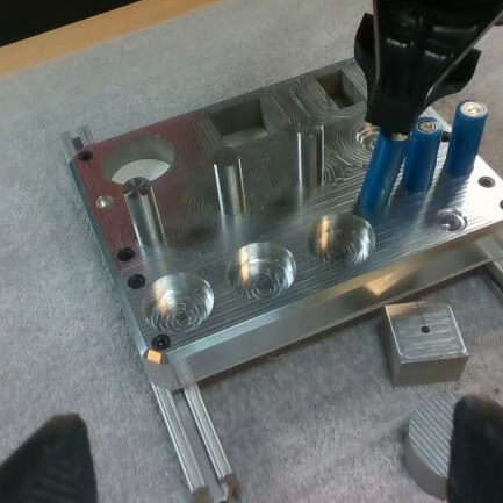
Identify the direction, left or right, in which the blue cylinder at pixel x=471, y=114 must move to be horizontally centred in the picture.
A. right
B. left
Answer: B. left
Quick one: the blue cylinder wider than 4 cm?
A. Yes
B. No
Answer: B. No
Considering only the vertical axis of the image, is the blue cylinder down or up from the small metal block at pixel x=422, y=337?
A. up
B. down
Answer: A. up
